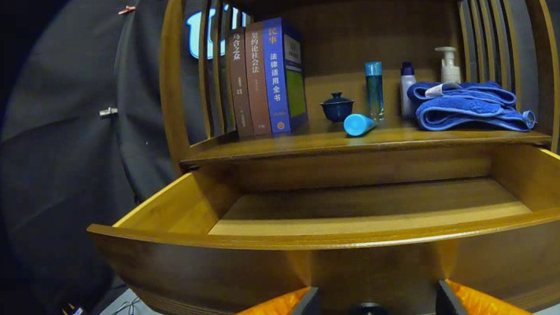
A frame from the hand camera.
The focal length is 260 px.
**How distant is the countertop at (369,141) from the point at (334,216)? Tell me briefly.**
Straight-line distance, the point at (334,216) to the countertop at (369,141): 13.9 centimetres.

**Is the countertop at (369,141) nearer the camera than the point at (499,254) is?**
Nope.

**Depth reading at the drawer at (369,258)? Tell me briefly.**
The depth of the drawer at (369,258) is 11.5 centimetres.

